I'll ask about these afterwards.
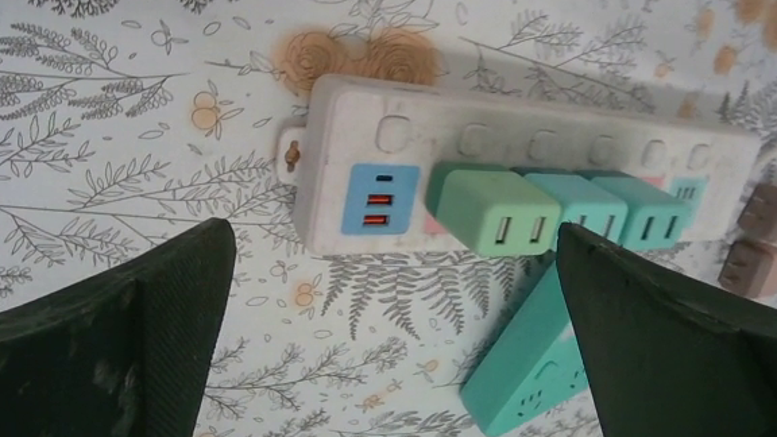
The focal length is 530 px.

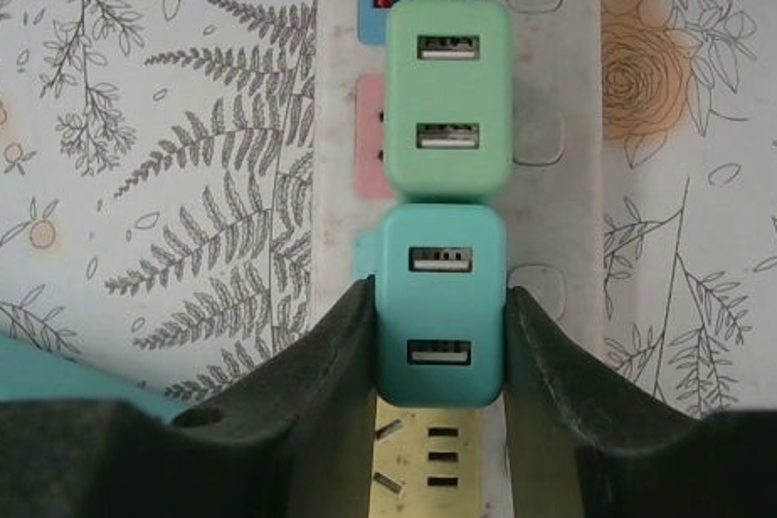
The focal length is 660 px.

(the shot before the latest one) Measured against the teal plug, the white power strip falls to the left in the image.
